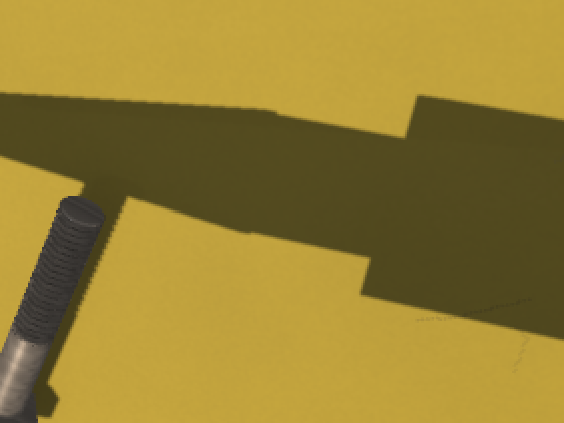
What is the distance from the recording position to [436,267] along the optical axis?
11.2cm

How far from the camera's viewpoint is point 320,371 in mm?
121

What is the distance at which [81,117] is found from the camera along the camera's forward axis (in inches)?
4.43

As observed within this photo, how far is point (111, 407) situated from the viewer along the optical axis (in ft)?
0.423

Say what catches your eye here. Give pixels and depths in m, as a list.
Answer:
- bolt [33,331]: 0.118 m

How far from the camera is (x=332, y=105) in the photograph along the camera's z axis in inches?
4.20

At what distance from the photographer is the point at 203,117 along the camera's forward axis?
110 mm

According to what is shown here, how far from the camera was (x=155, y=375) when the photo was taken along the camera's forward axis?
0.412ft
